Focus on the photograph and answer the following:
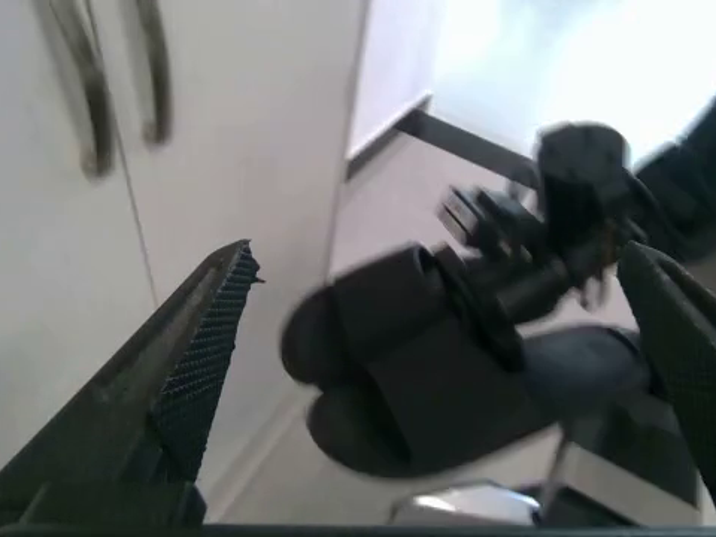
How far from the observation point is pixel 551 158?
289 millimetres

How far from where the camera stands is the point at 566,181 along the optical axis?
0.281m

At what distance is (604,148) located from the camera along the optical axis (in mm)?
287

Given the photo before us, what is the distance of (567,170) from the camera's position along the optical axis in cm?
28.4
